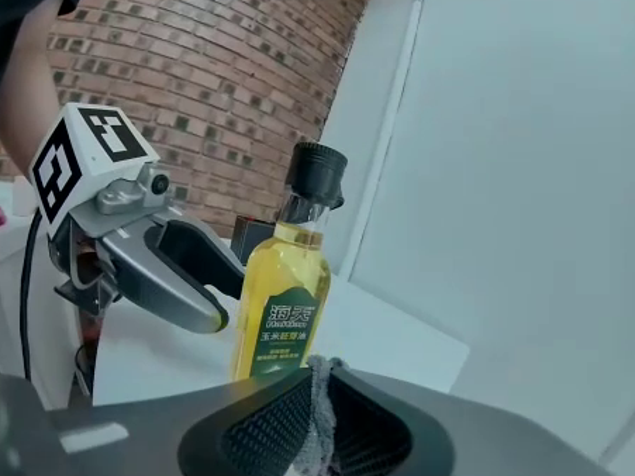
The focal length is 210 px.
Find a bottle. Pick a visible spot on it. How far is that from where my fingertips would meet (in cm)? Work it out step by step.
Where the fingertips would meet: pixel (313, 366), depth ≈ 10.7 cm
Bottle: pixel (289, 275), depth ≈ 11.5 cm
Forward = object depth - fingertip depth = 11.5 - 10.7 = 0.8 cm
Right of the fingertips ≈ -1.3 cm
Down from the fingertips ≈ -4.9 cm
Distance = sqrt(forward^2 + right^2 + down^2) = sqrt(0.8^2 + (-1.3)^2 + (-4.9)^2) = 5.1 cm
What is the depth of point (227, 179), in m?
0.72
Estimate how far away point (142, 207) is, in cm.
13.2
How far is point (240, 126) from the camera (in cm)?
67.2
